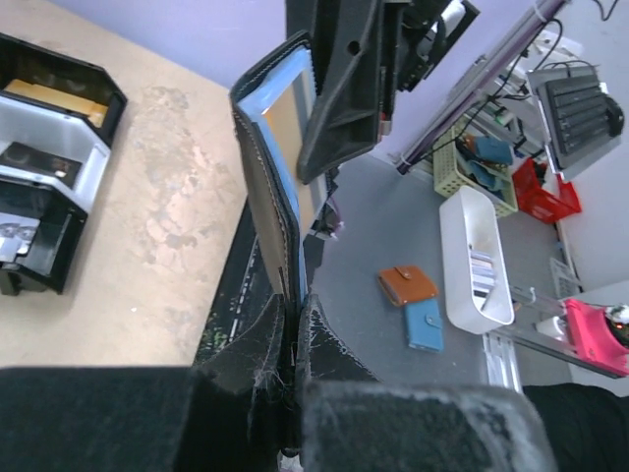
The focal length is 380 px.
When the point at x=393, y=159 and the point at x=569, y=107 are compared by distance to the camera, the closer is the point at x=569, y=107.
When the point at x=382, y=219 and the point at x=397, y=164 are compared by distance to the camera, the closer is the point at x=382, y=219.
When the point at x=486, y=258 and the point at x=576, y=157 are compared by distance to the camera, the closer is the point at x=576, y=157.
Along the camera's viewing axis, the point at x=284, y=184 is 13.6 centimeters out.
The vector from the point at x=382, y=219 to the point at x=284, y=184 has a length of 70.9 centimeters.
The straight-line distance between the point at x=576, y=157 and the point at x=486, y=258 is 26.1 centimeters.
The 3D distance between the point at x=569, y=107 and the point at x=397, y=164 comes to 38.1 centimeters.
